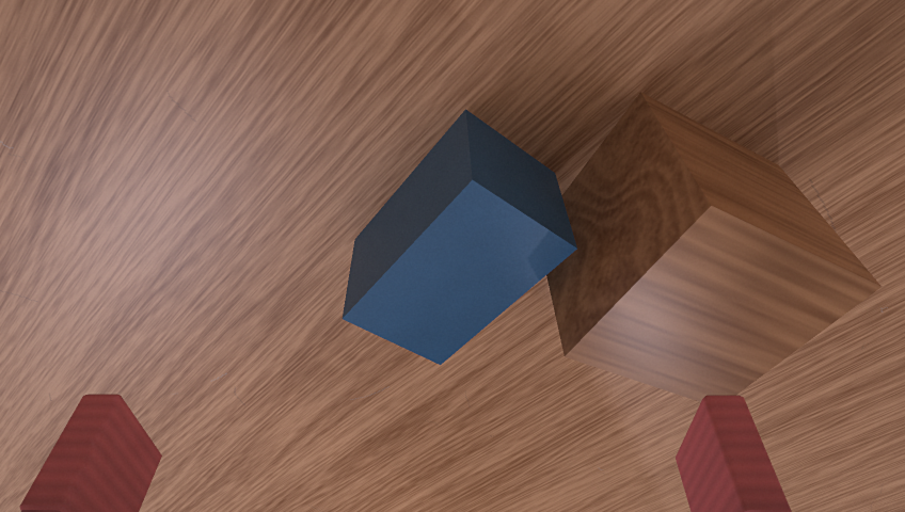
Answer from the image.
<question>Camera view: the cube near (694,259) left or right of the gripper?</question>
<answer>right</answer>
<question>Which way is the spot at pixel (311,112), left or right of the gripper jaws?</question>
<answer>left</answer>
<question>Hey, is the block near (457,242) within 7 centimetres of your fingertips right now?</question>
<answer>yes</answer>
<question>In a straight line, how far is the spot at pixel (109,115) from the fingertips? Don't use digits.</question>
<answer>eleven centimetres</answer>
